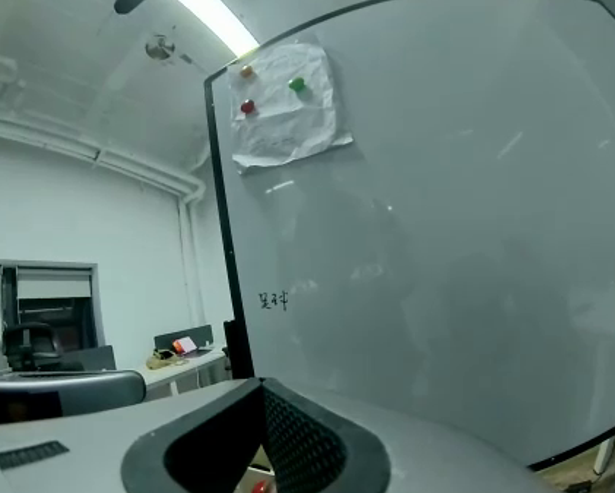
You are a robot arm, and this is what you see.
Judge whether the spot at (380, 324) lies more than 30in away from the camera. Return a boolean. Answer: false
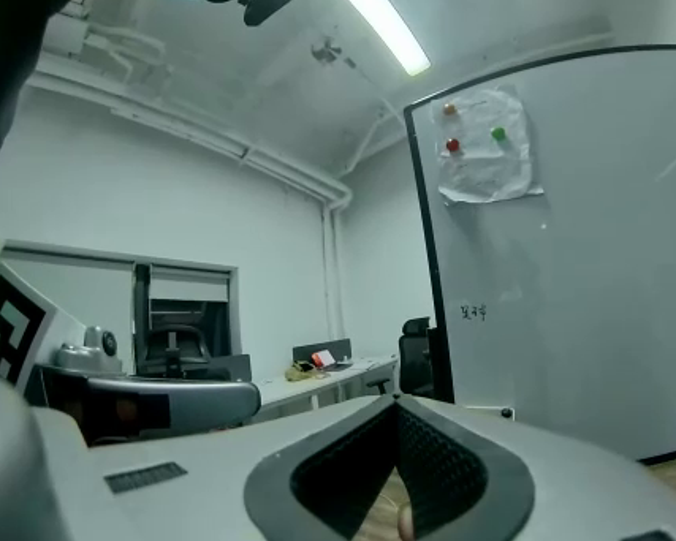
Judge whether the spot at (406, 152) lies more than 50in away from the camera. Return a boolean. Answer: true
